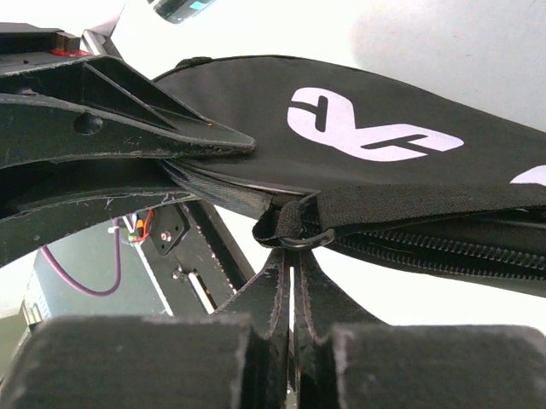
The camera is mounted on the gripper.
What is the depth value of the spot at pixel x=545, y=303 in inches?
10
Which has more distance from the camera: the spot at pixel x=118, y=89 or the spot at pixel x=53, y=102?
spot at pixel x=118, y=89
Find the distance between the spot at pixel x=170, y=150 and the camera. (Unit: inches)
6
